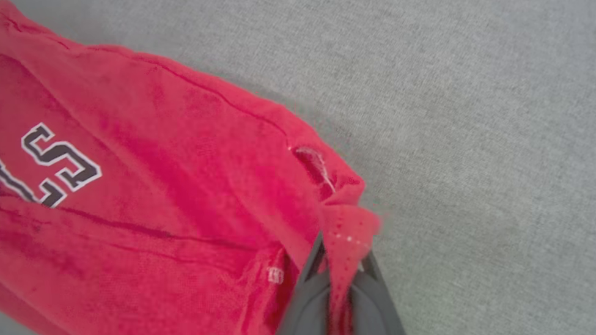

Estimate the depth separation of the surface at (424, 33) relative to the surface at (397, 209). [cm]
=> around 3 cm
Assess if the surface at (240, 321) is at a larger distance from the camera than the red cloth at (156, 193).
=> no
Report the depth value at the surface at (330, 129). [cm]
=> around 20 cm
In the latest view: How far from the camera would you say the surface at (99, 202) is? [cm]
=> around 20 cm
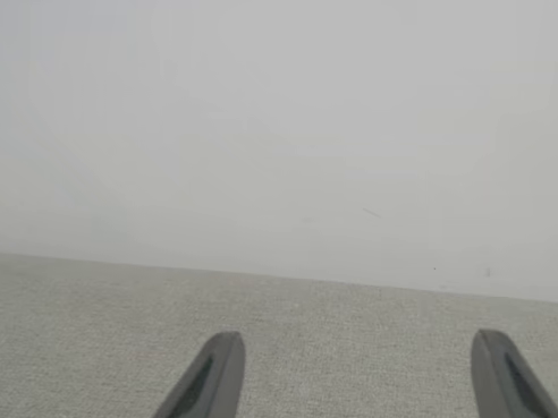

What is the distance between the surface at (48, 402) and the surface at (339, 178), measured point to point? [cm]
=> around 41 cm
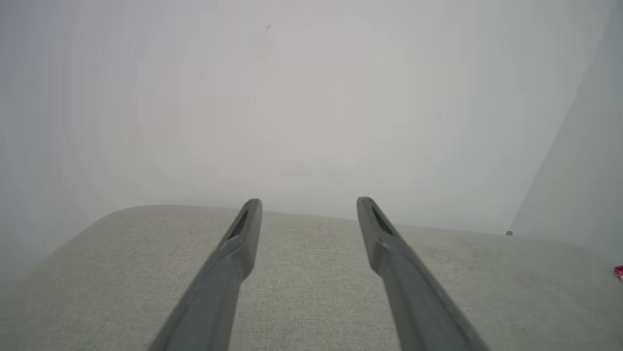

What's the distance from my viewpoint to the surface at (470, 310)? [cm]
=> around 29 cm
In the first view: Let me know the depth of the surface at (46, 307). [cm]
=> around 18 cm
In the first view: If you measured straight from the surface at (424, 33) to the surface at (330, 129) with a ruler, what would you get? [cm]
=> around 10 cm
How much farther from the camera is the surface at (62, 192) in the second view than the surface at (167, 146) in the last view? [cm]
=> 15 cm
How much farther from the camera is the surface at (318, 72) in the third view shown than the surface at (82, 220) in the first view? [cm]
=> 32 cm
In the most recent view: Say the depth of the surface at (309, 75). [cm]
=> around 52 cm
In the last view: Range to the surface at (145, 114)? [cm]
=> around 52 cm
